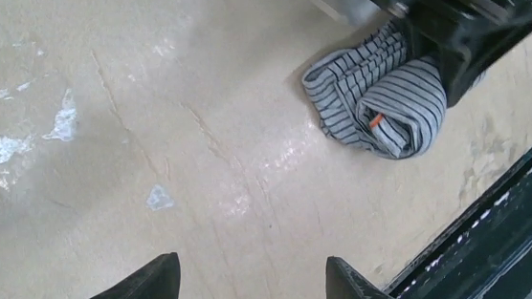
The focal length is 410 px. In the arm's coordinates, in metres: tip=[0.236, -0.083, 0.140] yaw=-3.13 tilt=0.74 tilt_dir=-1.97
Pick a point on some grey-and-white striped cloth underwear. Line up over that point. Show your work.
Grey-and-white striped cloth underwear: pixel (378, 97)
Where the gripper would land: (189, 199)
Error right in the image ≈ 0.118 m
Error up in the image ≈ 0.068 m
Image right, in the arm's axes = (cos(yaw), sin(yaw)) = (cos(-3.13), sin(-3.13)) = (-1.000, -0.012)
Image up, in the arm's axes = (-sin(yaw), cos(yaw)) = (0.012, -1.000)
Move = error right · image right + error up · image up = 0.118 · (-1.000, -0.012) + 0.068 · (0.012, -1.000) = (-0.117, -0.069) m
Goal = tip + move = (0.236, -0.083) + (-0.117, -0.069) = (0.119, -0.152) m
Distance to move = √((-0.117)² + (-0.069)²) = 0.136 m
Lined up already (within 0.02 m)? 0.136 ≥ 0.02, so no
